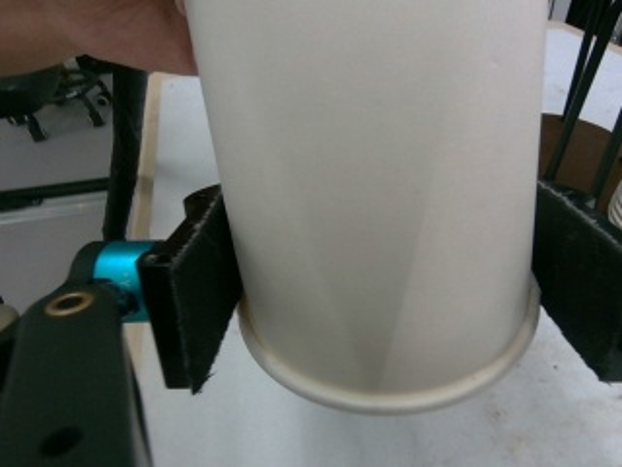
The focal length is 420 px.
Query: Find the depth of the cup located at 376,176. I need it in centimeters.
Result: 6.7 cm
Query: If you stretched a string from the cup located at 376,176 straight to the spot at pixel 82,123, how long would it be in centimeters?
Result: 189.5 cm
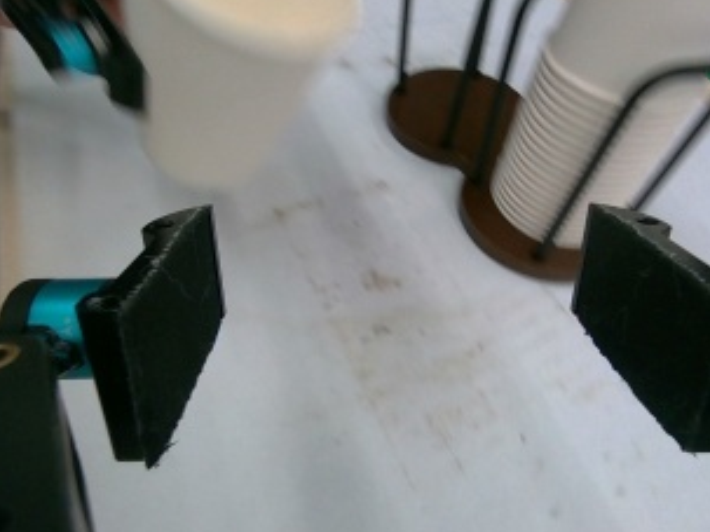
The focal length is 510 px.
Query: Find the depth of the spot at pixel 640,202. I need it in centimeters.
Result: 28.7 cm
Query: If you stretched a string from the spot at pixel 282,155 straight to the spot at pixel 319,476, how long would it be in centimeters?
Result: 20.6 cm
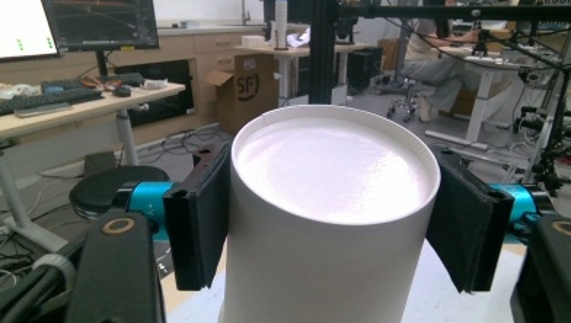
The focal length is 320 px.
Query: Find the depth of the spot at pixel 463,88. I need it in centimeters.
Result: 289.5 cm
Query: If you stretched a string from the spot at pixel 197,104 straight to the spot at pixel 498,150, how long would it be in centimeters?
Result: 251.7 cm
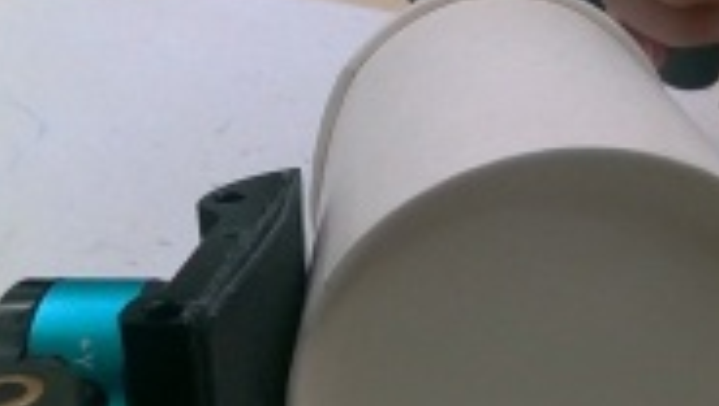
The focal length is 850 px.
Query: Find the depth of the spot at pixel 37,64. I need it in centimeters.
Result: 42.5 cm
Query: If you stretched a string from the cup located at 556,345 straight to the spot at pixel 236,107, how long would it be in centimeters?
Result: 33.4 cm
